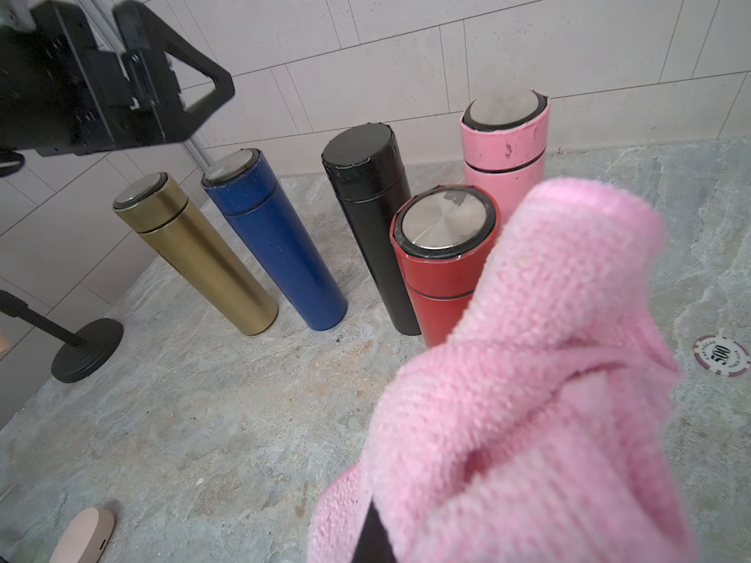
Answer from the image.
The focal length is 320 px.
Determine the physical width of the thermos lid at (362, 163). [millimeters] No need to be exact. -> 56 millimetres
distance camera the thermos lid at (362, 163)
[millimeters] No need to be exact. -> 232 millimetres
For the black stand at (90, 345) and the pink cloth at (468, 417), whose distance to the camera is larger? -> The black stand
